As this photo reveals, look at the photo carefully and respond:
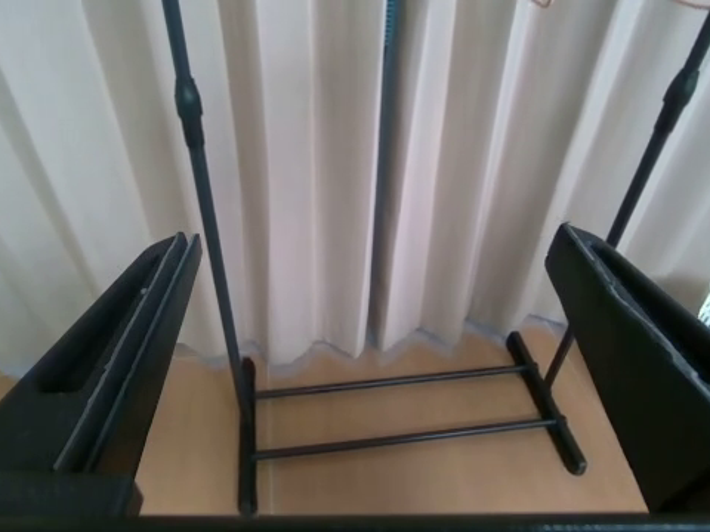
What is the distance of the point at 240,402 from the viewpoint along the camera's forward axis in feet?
3.589

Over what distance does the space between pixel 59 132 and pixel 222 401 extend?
742 mm

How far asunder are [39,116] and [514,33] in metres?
0.829

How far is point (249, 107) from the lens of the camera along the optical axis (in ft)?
2.804

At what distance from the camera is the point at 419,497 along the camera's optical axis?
3.533 feet

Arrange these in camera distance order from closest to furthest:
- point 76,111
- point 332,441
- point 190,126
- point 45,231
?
point 190,126 < point 76,111 < point 45,231 < point 332,441

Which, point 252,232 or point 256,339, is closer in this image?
point 252,232

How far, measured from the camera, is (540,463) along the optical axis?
1.148m

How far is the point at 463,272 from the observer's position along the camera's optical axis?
3.908 ft

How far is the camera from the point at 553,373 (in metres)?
1.204

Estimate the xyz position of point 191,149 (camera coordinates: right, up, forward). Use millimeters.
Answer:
(-235, 167, 681)

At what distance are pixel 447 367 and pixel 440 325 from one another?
119 millimetres

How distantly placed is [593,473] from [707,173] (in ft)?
2.420

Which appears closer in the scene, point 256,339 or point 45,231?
point 45,231

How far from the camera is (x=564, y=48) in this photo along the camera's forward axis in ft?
2.975

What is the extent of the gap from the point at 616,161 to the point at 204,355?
3.709ft

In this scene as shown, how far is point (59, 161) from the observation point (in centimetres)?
87.1

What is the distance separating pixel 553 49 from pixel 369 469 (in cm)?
96.6

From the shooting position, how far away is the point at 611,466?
3.767 ft

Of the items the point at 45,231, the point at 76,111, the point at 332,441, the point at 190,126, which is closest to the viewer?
the point at 190,126

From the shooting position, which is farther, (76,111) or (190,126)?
(76,111)

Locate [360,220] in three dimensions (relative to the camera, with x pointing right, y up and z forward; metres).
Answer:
(0.009, 0.098, 1.039)

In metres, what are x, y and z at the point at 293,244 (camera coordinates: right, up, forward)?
(-0.141, 0.050, 1.089)
